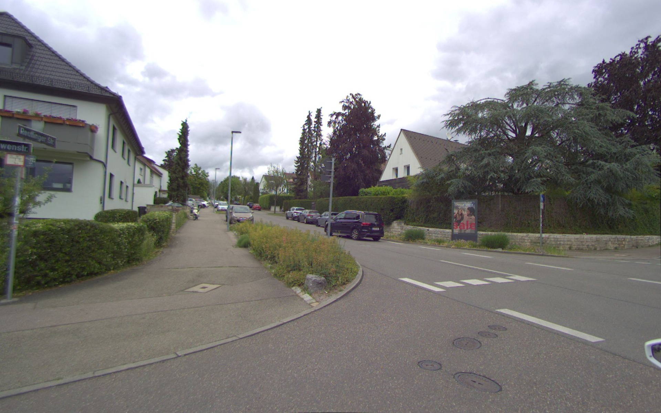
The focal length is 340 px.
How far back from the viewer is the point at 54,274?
6.74 metres

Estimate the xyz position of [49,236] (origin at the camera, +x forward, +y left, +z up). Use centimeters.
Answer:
(660, 553, -52)

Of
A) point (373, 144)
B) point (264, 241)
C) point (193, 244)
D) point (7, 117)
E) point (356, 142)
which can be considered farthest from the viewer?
point (373, 144)

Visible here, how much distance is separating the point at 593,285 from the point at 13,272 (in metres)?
11.7

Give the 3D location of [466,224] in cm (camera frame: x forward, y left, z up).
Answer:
(1918, -756, -82)

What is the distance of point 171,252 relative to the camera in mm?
11160

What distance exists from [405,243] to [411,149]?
76.7 feet

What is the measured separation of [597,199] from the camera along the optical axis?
65.5 ft

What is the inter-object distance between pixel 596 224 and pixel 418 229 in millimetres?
11218

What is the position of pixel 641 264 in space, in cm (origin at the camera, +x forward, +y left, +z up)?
(1159, -1054, -184)

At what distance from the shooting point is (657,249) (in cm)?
1799

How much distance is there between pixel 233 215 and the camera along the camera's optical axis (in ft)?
86.7

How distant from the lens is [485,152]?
2128cm

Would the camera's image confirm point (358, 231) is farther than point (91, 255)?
Yes

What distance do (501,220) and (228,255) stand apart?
1782 cm

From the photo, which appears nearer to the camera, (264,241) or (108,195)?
(264,241)

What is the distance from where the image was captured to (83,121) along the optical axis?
1712 cm

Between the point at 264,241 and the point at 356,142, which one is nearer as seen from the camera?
the point at 264,241

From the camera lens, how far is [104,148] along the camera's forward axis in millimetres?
18135

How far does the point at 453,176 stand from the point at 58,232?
21.6m

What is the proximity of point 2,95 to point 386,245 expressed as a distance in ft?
62.8

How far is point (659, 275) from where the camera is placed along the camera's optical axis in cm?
908

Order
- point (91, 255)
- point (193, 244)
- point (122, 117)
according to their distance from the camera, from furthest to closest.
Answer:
point (122, 117) > point (193, 244) > point (91, 255)
